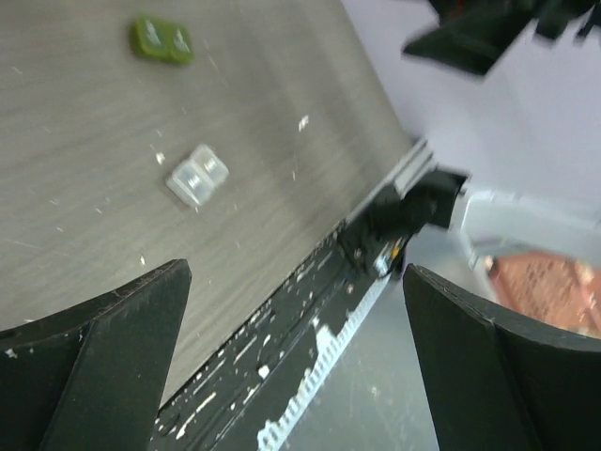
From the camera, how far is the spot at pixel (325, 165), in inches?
around 21.4 inches
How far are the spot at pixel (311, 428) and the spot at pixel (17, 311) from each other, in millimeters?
around 320 millimeters
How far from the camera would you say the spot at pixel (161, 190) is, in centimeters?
around 36.2 centimeters
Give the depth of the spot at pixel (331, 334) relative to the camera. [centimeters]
around 47.8 centimeters
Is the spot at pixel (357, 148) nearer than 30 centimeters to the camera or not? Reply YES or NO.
NO
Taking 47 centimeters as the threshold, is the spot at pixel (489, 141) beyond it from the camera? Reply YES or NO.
YES
